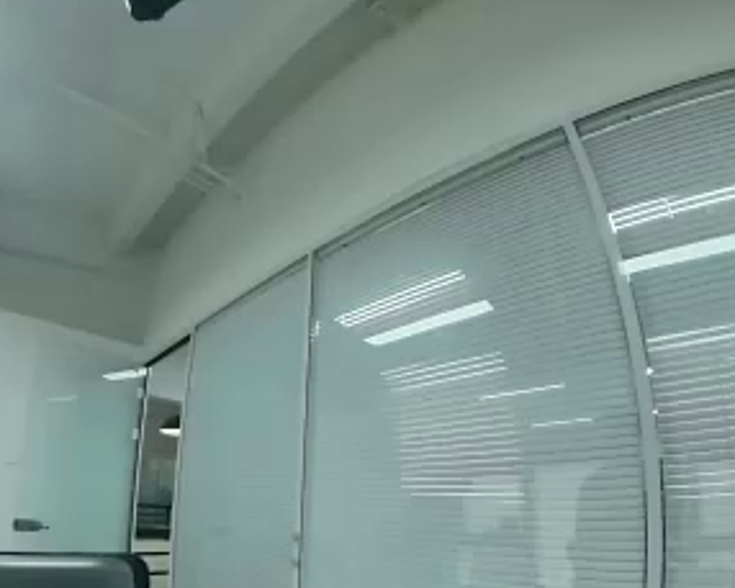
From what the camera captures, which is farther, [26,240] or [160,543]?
[26,240]

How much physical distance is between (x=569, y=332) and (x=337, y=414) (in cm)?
77.0

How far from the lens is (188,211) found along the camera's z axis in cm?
308.2

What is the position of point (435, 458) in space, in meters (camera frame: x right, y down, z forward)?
(0.200, 0.446, 1.013)

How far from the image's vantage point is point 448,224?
1357 mm

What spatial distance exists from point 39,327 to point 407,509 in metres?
2.79

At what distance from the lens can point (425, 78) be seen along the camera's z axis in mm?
1718

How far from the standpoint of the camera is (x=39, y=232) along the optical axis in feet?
8.47

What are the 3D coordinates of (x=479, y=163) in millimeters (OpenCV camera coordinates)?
(364, -439, 1330)

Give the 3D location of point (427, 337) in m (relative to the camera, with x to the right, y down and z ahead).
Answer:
(0.187, 0.130, 1.212)

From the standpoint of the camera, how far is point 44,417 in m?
2.02

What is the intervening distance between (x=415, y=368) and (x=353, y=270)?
522mm

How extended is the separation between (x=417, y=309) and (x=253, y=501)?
99.4 centimetres

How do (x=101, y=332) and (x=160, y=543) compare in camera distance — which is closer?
(x=160, y=543)

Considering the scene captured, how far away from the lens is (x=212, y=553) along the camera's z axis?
1.39 meters

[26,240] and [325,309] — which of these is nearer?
[325,309]

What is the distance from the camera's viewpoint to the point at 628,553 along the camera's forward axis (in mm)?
637

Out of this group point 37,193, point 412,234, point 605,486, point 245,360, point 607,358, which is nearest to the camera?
point 605,486

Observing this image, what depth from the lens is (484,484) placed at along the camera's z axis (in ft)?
2.96

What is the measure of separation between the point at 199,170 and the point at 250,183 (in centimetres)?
47.1

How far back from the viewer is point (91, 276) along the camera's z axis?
2.76 meters

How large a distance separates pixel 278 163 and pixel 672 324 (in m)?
2.06

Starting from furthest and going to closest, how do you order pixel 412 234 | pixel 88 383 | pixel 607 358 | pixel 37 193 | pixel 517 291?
1. pixel 37 193
2. pixel 88 383
3. pixel 412 234
4. pixel 517 291
5. pixel 607 358
